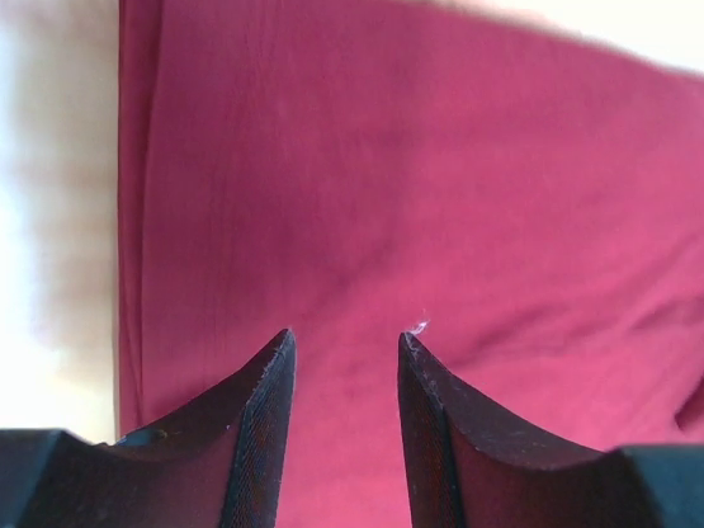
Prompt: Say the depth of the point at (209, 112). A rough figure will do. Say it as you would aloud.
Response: one hundred twenty-four millimetres

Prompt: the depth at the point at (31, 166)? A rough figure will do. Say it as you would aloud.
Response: one hundred thirteen millimetres

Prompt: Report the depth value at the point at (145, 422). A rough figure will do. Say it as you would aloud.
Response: one hundred sixty millimetres

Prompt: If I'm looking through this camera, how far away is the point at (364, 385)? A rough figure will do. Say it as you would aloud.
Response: two hundred millimetres

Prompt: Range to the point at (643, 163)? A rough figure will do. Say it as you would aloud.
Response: two hundred eight millimetres

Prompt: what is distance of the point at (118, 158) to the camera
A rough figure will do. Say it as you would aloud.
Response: one hundred twenty-one millimetres

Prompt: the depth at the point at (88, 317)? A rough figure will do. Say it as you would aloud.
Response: one hundred thirty-six millimetres

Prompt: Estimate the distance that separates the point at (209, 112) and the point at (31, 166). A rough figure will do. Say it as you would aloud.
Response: forty-three millimetres

